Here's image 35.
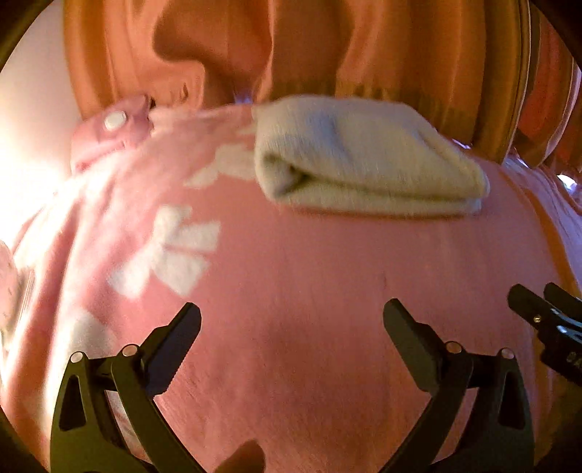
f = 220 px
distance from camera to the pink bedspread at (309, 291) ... 170 millimeters
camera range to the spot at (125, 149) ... 354 millimeters
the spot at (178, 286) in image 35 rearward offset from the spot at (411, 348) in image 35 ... 93 millimeters
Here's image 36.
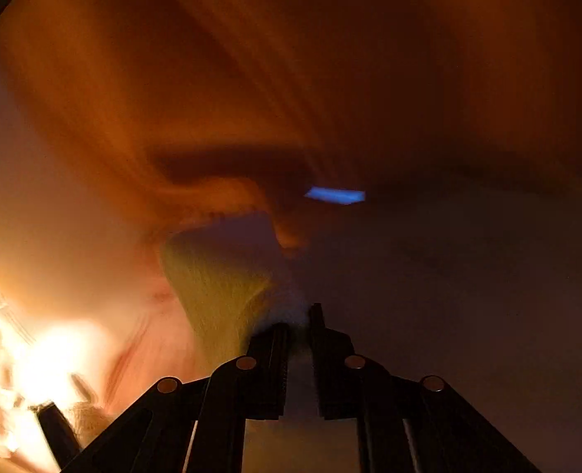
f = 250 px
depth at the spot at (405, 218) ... 162 millimeters
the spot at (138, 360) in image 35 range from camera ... 60 millimeters
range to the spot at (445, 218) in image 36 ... 148 millimeters
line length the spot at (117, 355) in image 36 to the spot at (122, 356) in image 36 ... 12 millimeters
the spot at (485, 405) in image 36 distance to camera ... 74 millimeters
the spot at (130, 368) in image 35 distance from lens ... 54 millimeters
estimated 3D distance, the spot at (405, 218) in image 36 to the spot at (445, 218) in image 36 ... 28 millimeters
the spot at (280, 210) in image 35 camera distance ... 230 millimeters
